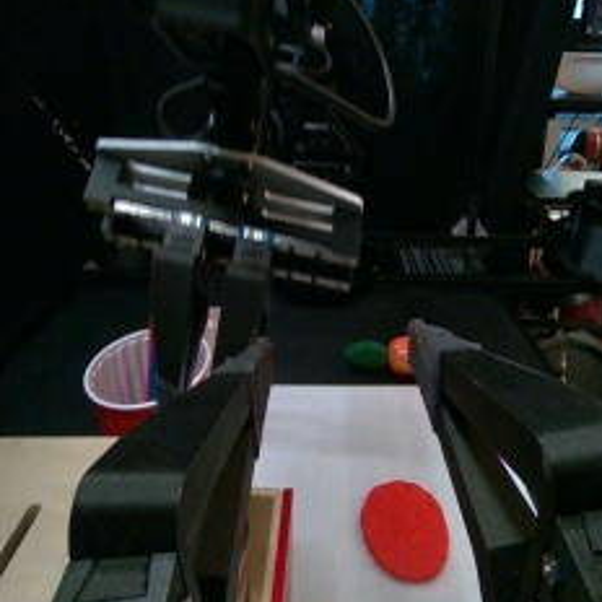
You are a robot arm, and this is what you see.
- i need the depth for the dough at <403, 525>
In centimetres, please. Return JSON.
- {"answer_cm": 38.3}
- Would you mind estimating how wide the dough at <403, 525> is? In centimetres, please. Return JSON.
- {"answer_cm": 8.0}
